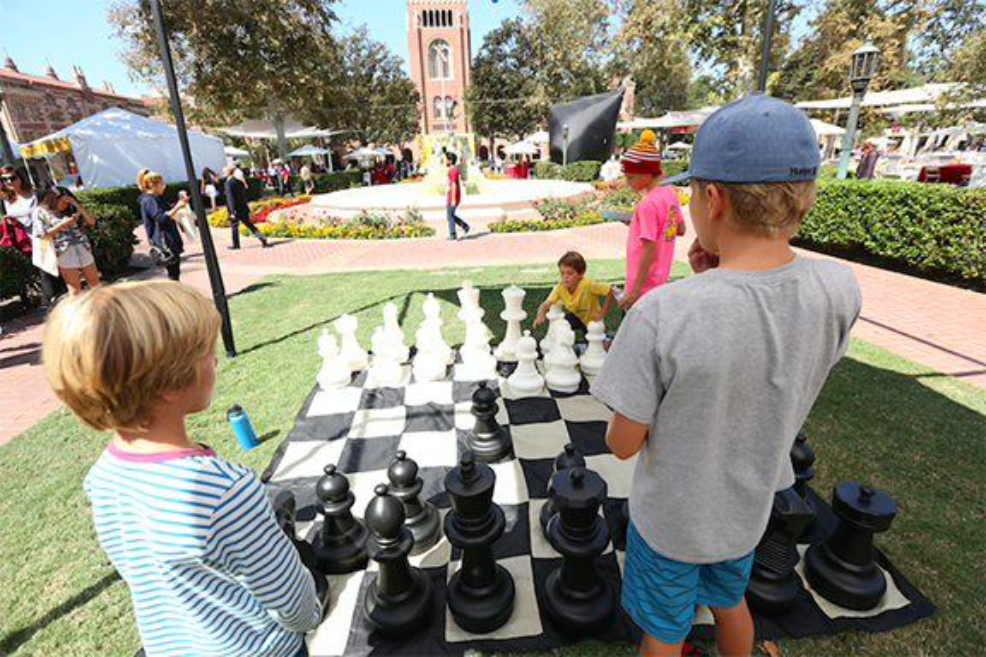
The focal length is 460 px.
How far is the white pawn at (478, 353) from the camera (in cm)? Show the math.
Edge pixels: (470, 325), (483, 378)
Physical size ≈ 38.9 cm
Size in the image = √((483 - 470)² + (378 - 325)²) = 55 px
Distance = focal length · physical size / size in the image = 460 · 38.9 / 55 = 325.3 cm
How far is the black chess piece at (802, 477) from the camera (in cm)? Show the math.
Edge pixels: (801, 432), (807, 532)
Physical size ≈ 39.1 cm
Size in the image = √((807 - 801)² + (532 - 432)²) = 100 px
Distance = focal length · physical size / size in the image = 460 · 39.1 / 100 = 179.9 cm
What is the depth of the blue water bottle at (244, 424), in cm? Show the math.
Edge pixels: (232, 405), (252, 448)
Physical size ≈ 26.8 cm
Size in the image = √((252 - 232)² + (448 - 405)²) = 47 px
Distance = focal length · physical size / size in the image = 460 · 26.8 / 47 = 262.3 cm
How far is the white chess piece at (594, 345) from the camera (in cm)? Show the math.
Edge pixels: (601, 320), (588, 375)
Physical size ≈ 38.3 cm
Size in the image = √((601 - 588)² + (375 - 320)²) = 57 px
Distance = focal length · physical size / size in the image = 460 · 38.3 / 57 = 309.1 cm
